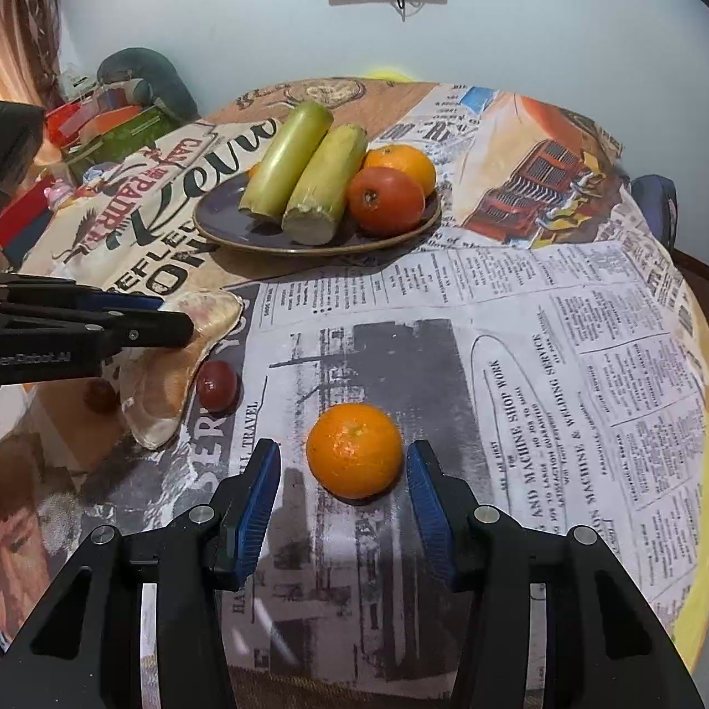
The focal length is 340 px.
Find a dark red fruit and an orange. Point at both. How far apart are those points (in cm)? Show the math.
Dark red fruit: at (217, 381), depth ≈ 14.9 cm
Orange: at (355, 445), depth ≈ 12.1 cm
Offset across the image ≈ 6.5 cm
Depth offset = 14.9 - 12.1 = 2.8 cm
Total distance = √(offset across the image² + depth offset²) = √(6.5² + 2.8²) = 7.1 cm
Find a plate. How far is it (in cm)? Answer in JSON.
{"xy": [220, 221], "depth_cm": 23.6}
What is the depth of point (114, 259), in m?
0.263
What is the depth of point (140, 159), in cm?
36.1
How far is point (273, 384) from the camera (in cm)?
16.5
